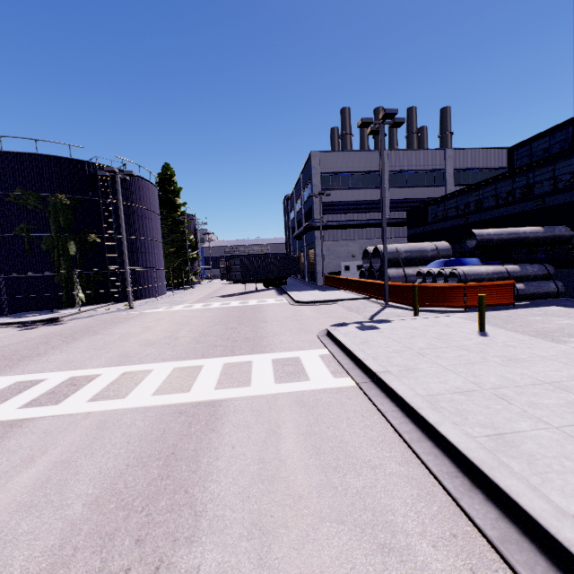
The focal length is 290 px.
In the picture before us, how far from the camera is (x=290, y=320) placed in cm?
1421

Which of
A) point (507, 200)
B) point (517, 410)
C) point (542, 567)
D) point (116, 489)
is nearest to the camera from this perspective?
point (542, 567)

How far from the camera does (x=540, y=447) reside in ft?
12.0

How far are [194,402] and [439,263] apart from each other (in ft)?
58.0

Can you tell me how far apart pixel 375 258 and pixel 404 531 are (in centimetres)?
2160

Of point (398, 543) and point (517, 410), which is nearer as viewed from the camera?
point (398, 543)

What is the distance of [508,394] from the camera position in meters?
5.08

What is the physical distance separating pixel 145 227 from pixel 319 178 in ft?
63.5

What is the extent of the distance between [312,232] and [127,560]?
112 ft

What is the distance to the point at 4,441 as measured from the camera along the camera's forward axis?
16.3 ft

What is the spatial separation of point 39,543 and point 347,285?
22731mm

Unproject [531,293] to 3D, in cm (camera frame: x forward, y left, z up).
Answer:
(1510, -1286, -35)

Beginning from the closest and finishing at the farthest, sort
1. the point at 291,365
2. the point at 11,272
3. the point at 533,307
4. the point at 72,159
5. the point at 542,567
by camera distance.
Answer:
1. the point at 542,567
2. the point at 291,365
3. the point at 533,307
4. the point at 11,272
5. the point at 72,159

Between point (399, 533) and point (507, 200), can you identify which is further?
point (507, 200)

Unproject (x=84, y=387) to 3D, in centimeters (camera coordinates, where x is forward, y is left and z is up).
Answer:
(721, 508, -251)

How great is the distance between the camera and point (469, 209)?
72.6 feet

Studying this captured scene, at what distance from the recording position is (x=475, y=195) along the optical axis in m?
21.4

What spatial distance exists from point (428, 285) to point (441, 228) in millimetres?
14075

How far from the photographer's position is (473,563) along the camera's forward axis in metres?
2.58

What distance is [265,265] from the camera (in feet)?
105

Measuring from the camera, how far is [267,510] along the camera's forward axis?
3262mm

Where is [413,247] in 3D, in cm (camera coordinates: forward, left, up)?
(2170, -953, 302)

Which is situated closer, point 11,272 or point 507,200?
point 507,200
